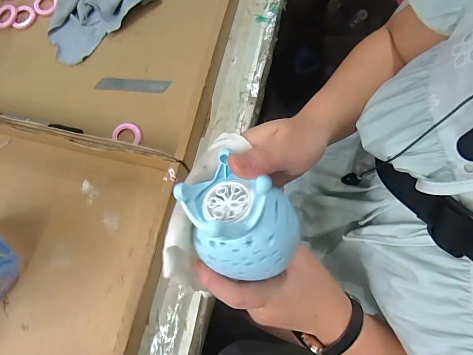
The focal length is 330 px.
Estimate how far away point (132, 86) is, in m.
0.441
